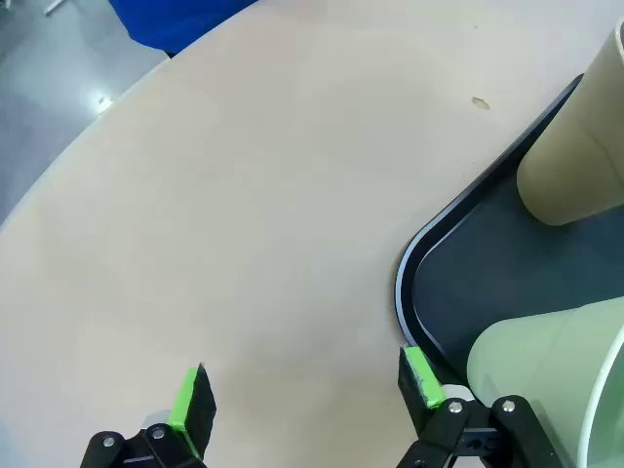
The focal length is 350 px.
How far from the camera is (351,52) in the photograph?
0.912 feet

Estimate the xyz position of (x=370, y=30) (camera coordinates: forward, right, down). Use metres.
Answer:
(0.282, 0.059, -0.193)

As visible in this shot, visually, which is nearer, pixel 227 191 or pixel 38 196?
pixel 227 191

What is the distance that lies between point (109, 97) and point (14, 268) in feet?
4.577

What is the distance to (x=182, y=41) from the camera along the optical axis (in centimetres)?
43.4

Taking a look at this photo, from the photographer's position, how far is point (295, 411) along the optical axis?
0.738 ft

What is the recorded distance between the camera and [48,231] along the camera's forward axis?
274 mm

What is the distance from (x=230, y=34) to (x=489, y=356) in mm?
340

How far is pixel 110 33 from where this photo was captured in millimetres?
1443

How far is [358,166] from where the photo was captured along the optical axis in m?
0.255

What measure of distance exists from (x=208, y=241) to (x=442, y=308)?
17.4cm

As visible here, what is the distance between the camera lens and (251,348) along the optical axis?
0.776 ft

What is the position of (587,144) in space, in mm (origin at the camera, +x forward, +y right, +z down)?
(137, 146, -50)

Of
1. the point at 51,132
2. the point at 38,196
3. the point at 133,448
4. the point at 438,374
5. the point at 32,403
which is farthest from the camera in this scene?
the point at 51,132

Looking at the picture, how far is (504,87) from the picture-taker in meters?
0.258

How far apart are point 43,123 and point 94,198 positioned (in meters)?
1.667

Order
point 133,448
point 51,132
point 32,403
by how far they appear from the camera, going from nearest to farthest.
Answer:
point 133,448 → point 32,403 → point 51,132

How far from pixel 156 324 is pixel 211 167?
12.9cm

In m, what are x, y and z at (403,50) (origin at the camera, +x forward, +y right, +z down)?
(0.274, 0.086, -0.169)

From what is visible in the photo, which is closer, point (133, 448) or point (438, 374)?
point (133, 448)

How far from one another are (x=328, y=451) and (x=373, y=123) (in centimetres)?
24.5

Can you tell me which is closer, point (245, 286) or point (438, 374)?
point (438, 374)

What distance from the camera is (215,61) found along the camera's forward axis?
0.289m
